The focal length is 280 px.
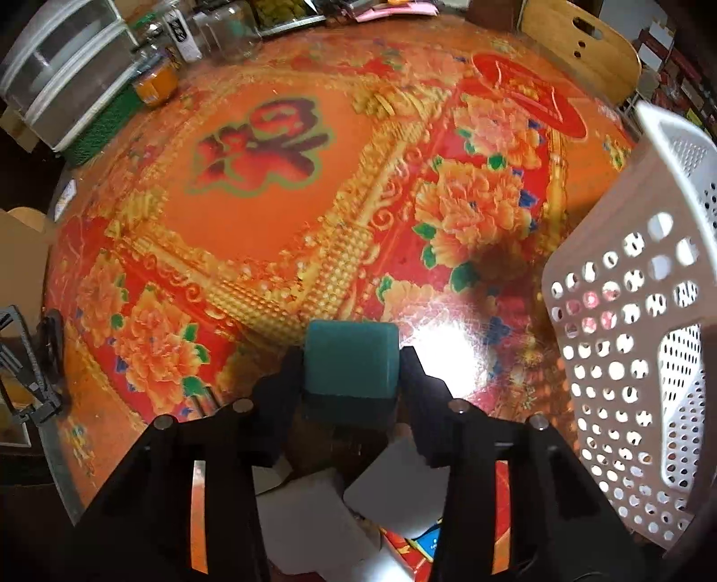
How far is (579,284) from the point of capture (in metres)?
0.10

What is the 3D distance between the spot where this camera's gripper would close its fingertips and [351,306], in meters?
0.04

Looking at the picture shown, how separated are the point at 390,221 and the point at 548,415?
0.16m

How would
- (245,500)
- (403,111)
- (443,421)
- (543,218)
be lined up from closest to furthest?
(245,500) < (443,421) < (543,218) < (403,111)

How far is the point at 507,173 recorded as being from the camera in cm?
17.5

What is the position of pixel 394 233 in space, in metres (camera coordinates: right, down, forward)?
(0.028, -0.030, 0.169)

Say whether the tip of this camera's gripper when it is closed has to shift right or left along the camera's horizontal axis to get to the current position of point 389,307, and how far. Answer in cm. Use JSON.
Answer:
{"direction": "right", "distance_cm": 2.2}

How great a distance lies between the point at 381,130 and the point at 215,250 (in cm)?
15.7

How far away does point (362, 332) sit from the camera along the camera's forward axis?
11.0 cm

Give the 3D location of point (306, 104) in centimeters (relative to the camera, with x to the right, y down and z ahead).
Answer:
(-4.1, -16.7, 21.8)

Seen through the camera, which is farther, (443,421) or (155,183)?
(155,183)

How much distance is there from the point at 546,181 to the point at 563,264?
0.11 meters

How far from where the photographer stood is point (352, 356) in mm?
106

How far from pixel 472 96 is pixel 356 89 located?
115 millimetres

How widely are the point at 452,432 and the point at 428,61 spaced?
13.56 inches

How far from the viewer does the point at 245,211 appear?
0.609 ft

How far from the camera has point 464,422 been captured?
6.5cm

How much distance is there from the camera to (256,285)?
0.551 ft

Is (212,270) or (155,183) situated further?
(155,183)

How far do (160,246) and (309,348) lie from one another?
0.556ft

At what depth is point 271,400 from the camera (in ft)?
0.26

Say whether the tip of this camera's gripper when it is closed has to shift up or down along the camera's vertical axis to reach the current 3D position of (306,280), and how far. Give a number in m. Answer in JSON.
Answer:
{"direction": "up", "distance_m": 0.035}

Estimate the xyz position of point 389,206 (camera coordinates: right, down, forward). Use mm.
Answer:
(25, -49, 175)

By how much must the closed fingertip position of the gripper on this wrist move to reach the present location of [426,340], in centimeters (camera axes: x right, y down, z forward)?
(4.3, -0.2, 1.8)

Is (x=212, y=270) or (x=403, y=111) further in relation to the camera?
(x=403, y=111)

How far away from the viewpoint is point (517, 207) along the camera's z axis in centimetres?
16.6

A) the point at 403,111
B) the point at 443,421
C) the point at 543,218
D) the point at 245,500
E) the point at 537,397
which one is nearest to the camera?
the point at 245,500
